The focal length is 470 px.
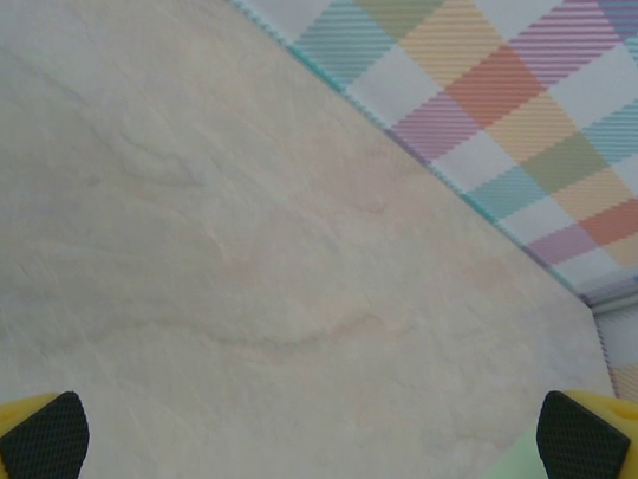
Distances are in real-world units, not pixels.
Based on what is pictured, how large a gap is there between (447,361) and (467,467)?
101mm

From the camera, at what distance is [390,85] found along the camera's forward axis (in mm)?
588

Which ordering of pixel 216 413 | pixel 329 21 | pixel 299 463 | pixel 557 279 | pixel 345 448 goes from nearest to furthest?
pixel 216 413
pixel 299 463
pixel 345 448
pixel 329 21
pixel 557 279

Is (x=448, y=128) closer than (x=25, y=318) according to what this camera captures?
No

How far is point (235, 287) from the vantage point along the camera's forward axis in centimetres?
34.2

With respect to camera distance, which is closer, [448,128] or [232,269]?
[232,269]

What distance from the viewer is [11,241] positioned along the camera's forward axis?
0.250m

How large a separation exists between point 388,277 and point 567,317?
0.472 m

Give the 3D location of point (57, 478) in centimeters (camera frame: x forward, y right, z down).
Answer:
(8.3, -4.8, 4.4)

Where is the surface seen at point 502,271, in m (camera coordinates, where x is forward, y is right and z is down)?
(0.679, 0.266, 0.046)

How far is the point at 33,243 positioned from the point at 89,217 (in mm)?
37

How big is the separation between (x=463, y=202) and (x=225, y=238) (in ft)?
1.425

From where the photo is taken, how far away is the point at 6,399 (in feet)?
0.722

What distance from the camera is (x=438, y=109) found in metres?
0.609

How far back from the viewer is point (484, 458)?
0.464 metres

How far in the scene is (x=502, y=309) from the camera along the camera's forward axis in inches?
24.84

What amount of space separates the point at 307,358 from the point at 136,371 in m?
0.136

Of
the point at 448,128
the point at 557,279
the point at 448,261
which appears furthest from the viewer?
the point at 557,279

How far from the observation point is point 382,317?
44.5 cm

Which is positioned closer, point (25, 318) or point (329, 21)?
point (25, 318)

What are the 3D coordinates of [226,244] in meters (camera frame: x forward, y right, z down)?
(0.353, -0.071, 0.004)

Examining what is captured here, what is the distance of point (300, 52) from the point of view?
562 millimetres

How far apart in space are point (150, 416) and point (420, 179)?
0.462 m
